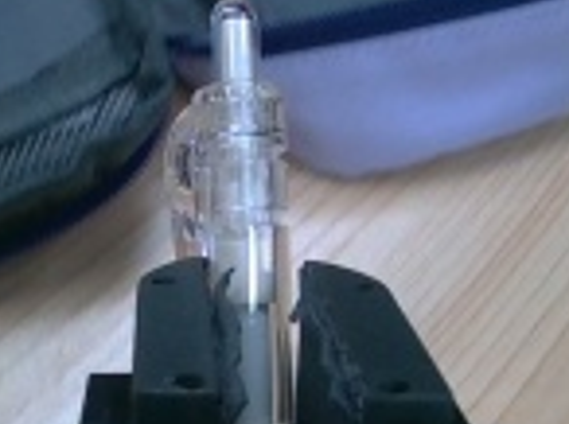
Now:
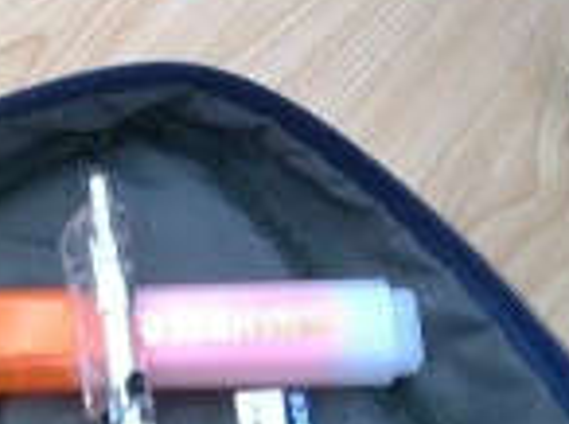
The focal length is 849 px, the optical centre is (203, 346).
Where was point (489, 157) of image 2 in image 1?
out of view
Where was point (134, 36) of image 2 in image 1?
out of view
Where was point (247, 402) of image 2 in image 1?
out of view
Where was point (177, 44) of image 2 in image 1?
out of view
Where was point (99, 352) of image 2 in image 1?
out of view
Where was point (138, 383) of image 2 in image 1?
out of view
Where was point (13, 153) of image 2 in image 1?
out of view
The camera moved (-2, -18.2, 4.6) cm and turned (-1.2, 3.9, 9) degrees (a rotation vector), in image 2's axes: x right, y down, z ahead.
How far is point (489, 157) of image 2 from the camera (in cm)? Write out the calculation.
In image 1: out of view, so can't triangulate
Estimated depth ≈ 26.4 cm
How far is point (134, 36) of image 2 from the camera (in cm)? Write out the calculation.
In image 1: out of view, so can't triangulate
Estimated depth ≈ 27.7 cm
